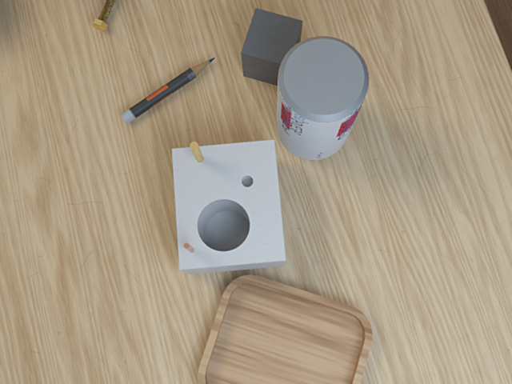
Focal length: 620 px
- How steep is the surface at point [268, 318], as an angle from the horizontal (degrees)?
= 0
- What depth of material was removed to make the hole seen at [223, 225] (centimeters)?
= 5.6
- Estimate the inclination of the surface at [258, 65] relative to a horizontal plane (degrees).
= 90
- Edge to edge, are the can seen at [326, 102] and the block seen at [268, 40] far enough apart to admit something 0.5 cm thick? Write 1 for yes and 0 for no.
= 1
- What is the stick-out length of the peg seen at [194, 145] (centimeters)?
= 4.0
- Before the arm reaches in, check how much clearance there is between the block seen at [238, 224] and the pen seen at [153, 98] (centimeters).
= 6.0
